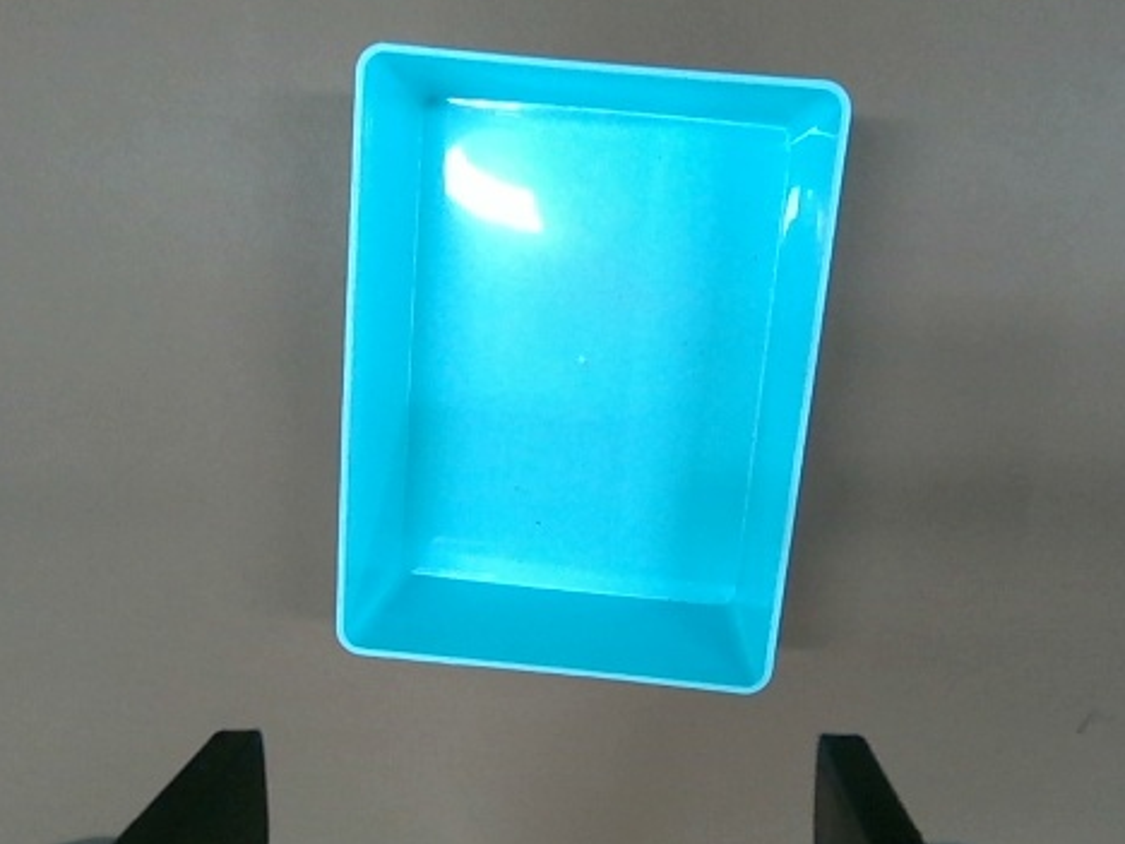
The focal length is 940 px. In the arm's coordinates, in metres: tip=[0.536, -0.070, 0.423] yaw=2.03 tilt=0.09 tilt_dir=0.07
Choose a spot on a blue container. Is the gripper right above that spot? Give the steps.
Blue container: pixel (594, 244)
Going straight down, the gripper lands at: (606, 417)
Gap right in the image ≈ -0.005 m
Gap up in the image ≈ 0.106 m
Image right, in the arm's axes = (cos(yaw), sin(yaw)) = (cos(2.03), sin(2.03)) = (-0.443, 0.896)
Image up, in the arm's axes = (-sin(yaw), cos(yaw)) = (-0.896, -0.443)
Move = gap right × image right + gap up × image up = -0.005 × (-0.443, 0.896) + 0.106 × (-0.896, -0.443) = (-0.093, -0.051) m
Target = tip + move = (0.536, -0.070) + (-0.093, -0.051) = (0.443, -0.121) m
Length of the move = √((-0.093)² + (-0.051)²) = 0.106 m
Lined up (within 0.02 m)? 0.106 ≥ 0.02, so no
